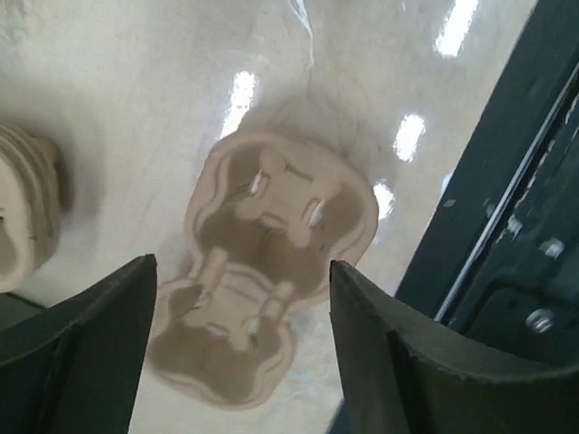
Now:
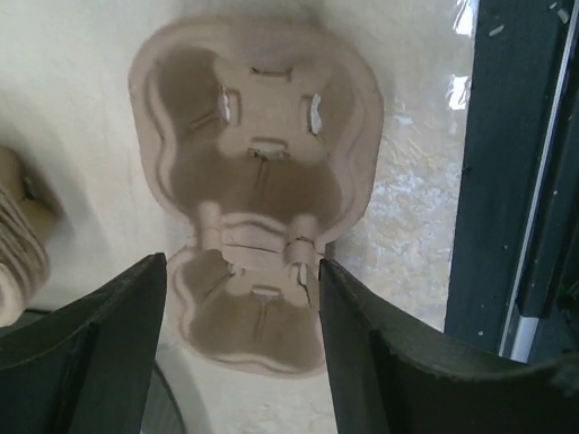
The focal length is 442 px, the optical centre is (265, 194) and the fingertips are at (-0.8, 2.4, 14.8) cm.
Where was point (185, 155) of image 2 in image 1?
[221, 210]
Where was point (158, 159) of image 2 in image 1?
[203, 207]
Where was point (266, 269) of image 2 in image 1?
[237, 313]
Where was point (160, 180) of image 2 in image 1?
[196, 222]
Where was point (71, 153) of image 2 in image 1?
[108, 168]
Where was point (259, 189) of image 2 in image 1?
[260, 252]
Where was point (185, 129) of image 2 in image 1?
[231, 192]
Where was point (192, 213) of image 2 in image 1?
[206, 253]
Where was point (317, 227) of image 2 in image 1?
[294, 294]
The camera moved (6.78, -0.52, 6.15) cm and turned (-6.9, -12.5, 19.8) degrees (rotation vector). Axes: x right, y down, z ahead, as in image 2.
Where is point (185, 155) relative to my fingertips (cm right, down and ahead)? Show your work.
Same point in image 1: (221, 210)
Lens distortion: small
Corrected for the turn = (221, 210) rotated by (6.9, 12.5, -19.8) degrees = (315, 155)
Shift in x = 315 − 185 = 130 px
Pixels from centre = 315 − 265 = 50 px
Depth = (focal length × move right − pixels from centre × move ahead) / shift = (442 × 6.78 − 50 × 6.15) / 130 = (2996.76 − 307.5) / 130 = 2689.26 / 130 = 20.7 cm
Right of the camera = (x − centre x) × depth / focal length = (185 − 265) × 20.7 / 442 = -3.7 cm
Down from the camera = (y − centre y) × depth / focal length = (155 − 194) × 20.7 / 442 = -1.8 cm
Offset = (right, down, depth) − fingertips = (-3.7, -1.8, 20.7) − (-0.8, 2.4, 14.8) = (-2.9, -4.2, 5.9) cm
Would closing now pinch that exact spot? no
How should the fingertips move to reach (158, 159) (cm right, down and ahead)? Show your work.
Same point in image 1: (203, 207)
Lens distortion: small
Corrected for the turn = (203, 207) rotated by (6.9, 12.5, -19.8) degrees = (297, 158)
Shift in x = 297 − 158 = 139 px
Pixels from centre = 297 − 265 = 32 px
Depth = (focal length × move right − pixels from centre × move ahead) / shift = (442 × 6.78 − 32 × 6.15) / 139 = (2996.76 − 196.8) / 139 = 2799.96 / 139 = 20.1 cm
Right of the camera = (x − centre x) × depth / focal length = (158 − 265) × 20.1 / 442 = -4.9 cm
Down from the camera = (y − centre y) × depth / focal length = (159 − 194) × 20.1 / 442 = -1.6 cm
Offset = (right, down, depth) − fingertips = (-4.9, -1.6, 20.1) − (-0.8, 2.4, 14.8) = (-4.1, -4.0, 5.3) cm
Would closing now pinch that exact spot? no
